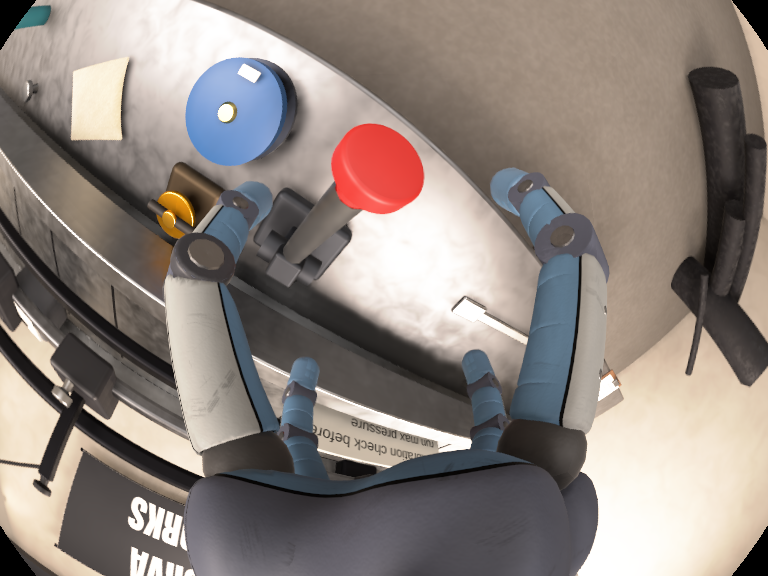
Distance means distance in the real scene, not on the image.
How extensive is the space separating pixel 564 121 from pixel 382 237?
131.5 cm

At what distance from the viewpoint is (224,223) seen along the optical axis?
0.233ft

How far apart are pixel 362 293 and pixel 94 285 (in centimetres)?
83.7

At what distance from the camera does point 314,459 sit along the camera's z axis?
0.10m

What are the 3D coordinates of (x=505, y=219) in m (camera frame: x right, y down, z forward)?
(0.242, -0.136, 0.493)

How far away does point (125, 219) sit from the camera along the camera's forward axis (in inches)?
14.12

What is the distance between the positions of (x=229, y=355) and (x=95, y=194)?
0.67 metres

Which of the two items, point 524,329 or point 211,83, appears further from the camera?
point 524,329

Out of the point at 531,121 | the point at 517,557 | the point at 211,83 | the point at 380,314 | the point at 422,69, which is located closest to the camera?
the point at 517,557

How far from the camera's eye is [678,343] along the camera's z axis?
1976 millimetres

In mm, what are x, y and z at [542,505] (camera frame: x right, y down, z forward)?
(18, 25, 20)

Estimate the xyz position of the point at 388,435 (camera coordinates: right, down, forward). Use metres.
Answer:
(0.012, 0.400, 0.664)

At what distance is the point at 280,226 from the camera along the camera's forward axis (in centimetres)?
45.9

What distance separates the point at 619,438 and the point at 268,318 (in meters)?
4.04

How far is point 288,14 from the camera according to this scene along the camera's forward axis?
0.72 metres

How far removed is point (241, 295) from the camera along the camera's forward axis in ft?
1.60

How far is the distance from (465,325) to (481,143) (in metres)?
0.96

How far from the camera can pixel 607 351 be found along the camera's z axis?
2248 mm

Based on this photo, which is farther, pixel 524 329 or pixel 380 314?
pixel 524 329

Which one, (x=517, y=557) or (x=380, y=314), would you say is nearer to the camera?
(x=517, y=557)

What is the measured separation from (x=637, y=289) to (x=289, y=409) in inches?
111.32

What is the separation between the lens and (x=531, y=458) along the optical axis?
36mm

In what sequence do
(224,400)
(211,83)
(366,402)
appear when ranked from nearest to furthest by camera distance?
(224,400), (211,83), (366,402)
